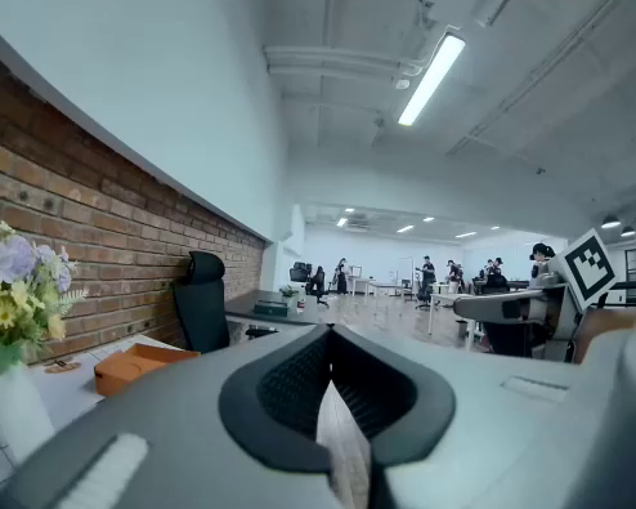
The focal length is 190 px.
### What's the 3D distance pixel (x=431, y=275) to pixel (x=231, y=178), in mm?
about 5587 millimeters

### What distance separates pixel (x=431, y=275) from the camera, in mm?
about 5074 millimeters

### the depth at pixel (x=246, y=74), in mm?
about 955 millimeters

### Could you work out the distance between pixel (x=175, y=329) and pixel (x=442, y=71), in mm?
about 2758 millimeters

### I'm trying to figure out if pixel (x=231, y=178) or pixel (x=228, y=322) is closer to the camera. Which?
pixel (x=231, y=178)

